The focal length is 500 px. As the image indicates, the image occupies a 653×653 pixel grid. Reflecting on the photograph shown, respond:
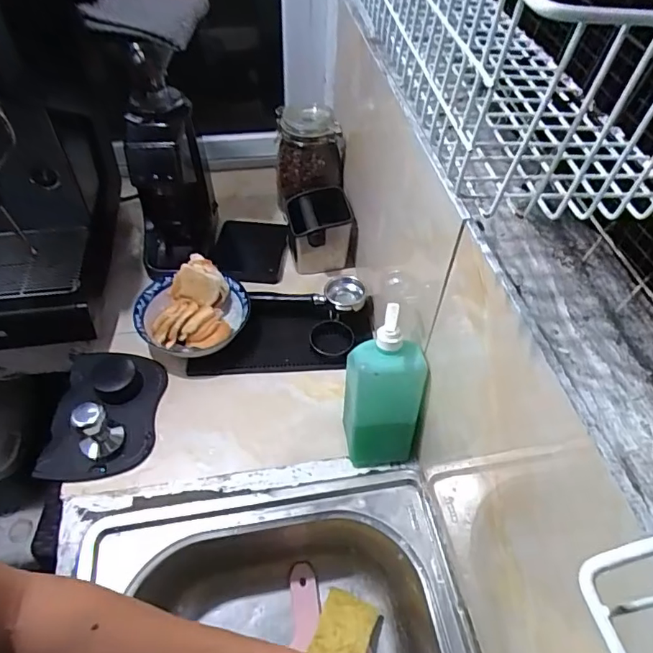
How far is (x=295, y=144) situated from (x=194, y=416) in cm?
50.4

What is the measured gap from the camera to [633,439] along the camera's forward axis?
31.4cm

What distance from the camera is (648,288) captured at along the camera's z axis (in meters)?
0.35

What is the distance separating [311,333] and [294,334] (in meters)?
0.03

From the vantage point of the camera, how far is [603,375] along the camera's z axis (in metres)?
0.34

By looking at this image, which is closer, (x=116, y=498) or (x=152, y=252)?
(x=116, y=498)

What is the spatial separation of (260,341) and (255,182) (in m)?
0.48

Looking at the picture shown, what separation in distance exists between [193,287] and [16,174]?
12.20 inches

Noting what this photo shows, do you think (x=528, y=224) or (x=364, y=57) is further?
(x=364, y=57)

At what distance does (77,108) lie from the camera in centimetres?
81.6

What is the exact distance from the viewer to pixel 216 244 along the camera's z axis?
0.96m

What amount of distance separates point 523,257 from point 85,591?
433 millimetres

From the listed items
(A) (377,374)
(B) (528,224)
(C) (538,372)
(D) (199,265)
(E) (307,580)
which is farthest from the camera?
(D) (199,265)

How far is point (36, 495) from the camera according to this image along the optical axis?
100.3cm

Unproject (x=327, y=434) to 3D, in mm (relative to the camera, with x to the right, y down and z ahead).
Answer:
(2, 155, 719)

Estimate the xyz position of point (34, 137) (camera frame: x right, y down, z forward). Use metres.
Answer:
(-0.416, -0.270, 0.708)

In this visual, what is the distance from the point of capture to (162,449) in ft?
2.27

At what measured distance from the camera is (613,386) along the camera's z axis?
0.34 metres

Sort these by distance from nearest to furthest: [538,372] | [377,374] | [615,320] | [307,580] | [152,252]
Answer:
1. [615,320]
2. [538,372]
3. [377,374]
4. [307,580]
5. [152,252]

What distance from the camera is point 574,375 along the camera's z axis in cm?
34.3

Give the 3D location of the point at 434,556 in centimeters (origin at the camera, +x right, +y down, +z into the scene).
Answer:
(13.1, 28.0, 60.5)

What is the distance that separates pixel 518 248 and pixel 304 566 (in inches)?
20.91

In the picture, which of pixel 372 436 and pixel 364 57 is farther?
pixel 364 57
